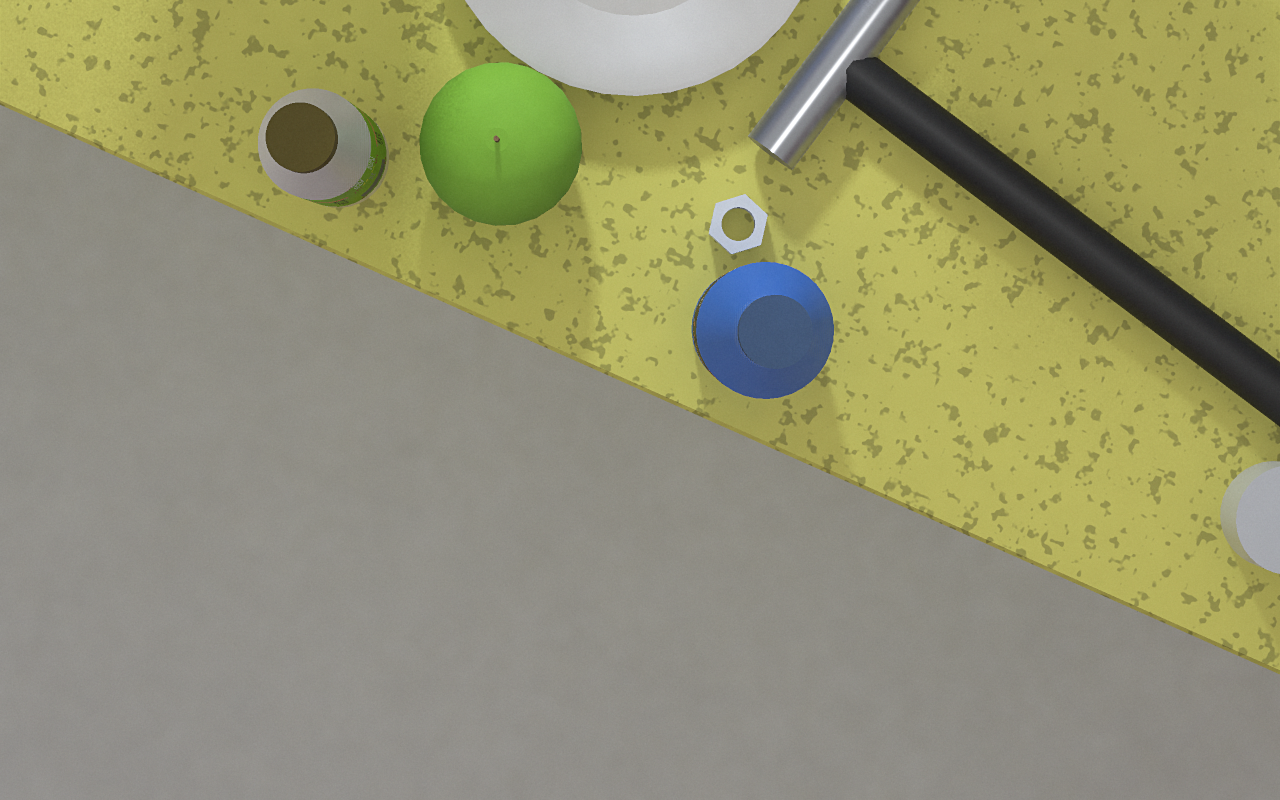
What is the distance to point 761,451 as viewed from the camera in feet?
6.544

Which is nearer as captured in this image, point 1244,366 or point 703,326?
point 703,326

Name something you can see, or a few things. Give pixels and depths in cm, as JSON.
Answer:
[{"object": "bottle", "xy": [323, 148], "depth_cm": 120.3}]

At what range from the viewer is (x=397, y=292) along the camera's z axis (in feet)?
6.533

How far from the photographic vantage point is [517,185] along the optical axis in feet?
4.234

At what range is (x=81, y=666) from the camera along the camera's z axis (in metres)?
2.000

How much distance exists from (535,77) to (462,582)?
2.473 feet

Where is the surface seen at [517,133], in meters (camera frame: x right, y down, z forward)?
(-0.056, -0.123, 1.285)

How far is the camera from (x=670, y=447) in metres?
1.995

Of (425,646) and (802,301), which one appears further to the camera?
(425,646)

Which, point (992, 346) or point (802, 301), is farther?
point (992, 346)

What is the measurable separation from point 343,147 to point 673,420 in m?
0.791

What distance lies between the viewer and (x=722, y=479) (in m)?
1.995

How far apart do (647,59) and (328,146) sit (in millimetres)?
201

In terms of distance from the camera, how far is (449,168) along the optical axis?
129.3 cm

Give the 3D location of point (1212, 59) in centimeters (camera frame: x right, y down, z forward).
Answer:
(27.8, -16.5, 135.4)

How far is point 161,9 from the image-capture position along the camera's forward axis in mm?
1353

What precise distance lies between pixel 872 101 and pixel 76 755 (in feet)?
3.066
